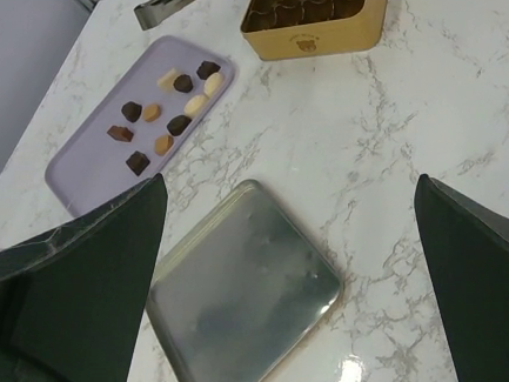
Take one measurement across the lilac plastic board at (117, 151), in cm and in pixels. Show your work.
Actual span ≈ 31.3 cm
Edges: (67, 210), (205, 50)
Apparent span = sqrt((205 - 67)^2 + (210 - 50)^2) = 211 px
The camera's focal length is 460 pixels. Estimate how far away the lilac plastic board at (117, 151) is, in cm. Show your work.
Distance = focal length * actual span / apparent span = 460 * 31.3 / 211 = 68.2 cm
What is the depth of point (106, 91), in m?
0.797
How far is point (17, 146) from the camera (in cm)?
83.2
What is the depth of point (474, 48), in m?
0.507
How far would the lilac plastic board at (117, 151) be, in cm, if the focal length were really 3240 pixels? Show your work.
Distance = focal length * actual span / apparent span = 3240 * 31.3 / 211 = 480.6 cm
